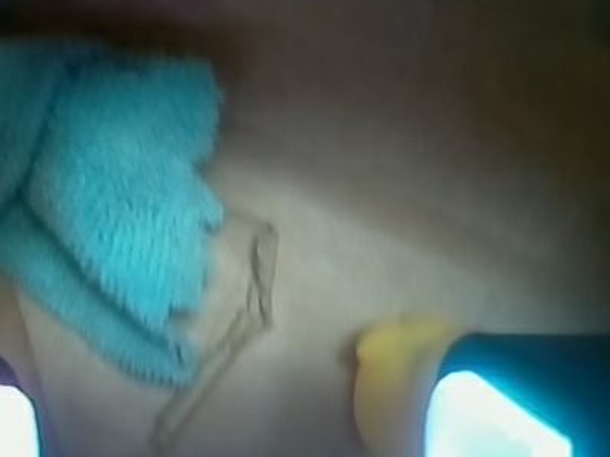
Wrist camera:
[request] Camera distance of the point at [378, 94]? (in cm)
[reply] Maybe 11.7 cm.
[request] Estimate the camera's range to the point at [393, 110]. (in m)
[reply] The camera is 0.119 m from the point at [393, 110].
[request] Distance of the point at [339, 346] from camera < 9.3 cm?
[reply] No
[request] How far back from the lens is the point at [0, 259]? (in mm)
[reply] Around 103 mm.
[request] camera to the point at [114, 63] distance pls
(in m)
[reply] It's roughly 0.085 m from the lens.
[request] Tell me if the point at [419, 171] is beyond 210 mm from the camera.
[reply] No
